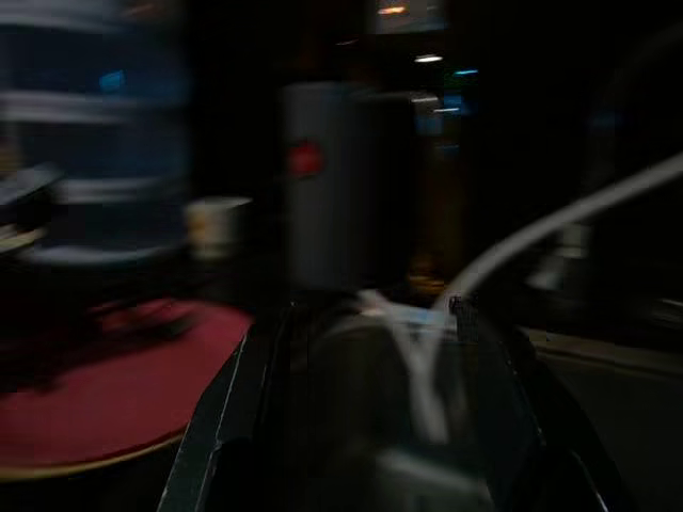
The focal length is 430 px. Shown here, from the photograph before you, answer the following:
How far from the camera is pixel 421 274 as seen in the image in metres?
0.556

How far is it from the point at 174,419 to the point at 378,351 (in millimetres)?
278

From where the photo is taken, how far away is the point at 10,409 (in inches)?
11.42

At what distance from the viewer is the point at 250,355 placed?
0.082 meters

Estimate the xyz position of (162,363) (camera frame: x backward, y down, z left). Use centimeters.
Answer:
(-35.6, 9.8, 15.0)

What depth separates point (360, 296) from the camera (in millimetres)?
553

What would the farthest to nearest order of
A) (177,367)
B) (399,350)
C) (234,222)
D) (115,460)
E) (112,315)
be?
(234,222) → (399,350) → (112,315) → (177,367) → (115,460)

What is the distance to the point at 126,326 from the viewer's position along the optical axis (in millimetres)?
406

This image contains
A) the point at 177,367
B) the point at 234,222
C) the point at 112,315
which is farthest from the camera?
the point at 234,222

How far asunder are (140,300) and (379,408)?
12.19 inches

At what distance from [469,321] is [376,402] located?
0.456 meters

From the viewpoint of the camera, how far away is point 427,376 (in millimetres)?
373

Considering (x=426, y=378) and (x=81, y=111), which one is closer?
(x=426, y=378)

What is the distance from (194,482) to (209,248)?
23.95 inches

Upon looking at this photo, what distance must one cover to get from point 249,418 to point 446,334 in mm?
458

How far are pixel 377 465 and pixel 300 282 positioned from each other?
0.249m

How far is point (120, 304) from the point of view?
43.2 cm

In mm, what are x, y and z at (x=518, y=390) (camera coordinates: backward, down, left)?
(-75, 26, -31)

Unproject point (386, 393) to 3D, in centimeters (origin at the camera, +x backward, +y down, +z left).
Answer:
(-51.6, 17.8, -5.3)

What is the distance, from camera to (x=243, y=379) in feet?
0.249

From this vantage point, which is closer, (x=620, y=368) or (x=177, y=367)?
(x=177, y=367)

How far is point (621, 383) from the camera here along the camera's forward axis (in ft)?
1.446
